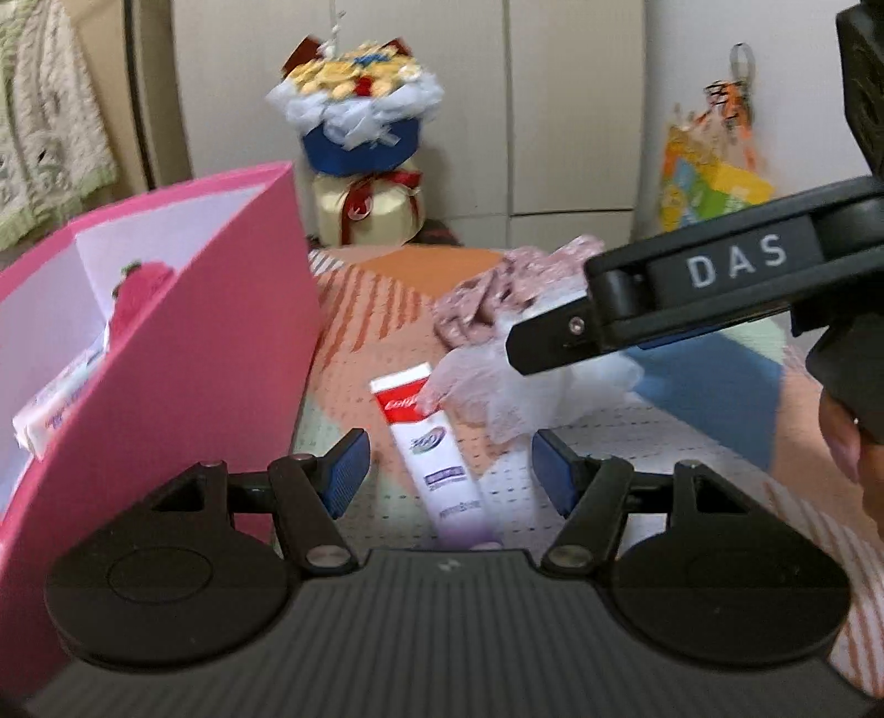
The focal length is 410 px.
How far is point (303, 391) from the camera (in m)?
0.220
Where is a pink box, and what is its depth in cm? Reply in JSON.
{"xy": [207, 377], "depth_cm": 11.5}
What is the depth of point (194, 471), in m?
0.084
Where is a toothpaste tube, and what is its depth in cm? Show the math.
Location: (425, 439)
Endpoints: (410, 474), (460, 454)
Apparent size = √((460 − 410)² + (474 − 454)²) = 54 px
Real size ≈ 2.3 cm
Distance from the camera = focal length × real size ÷ apparent size = 410 × 2.3 ÷ 54 = 17.5 cm
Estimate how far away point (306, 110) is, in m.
0.480
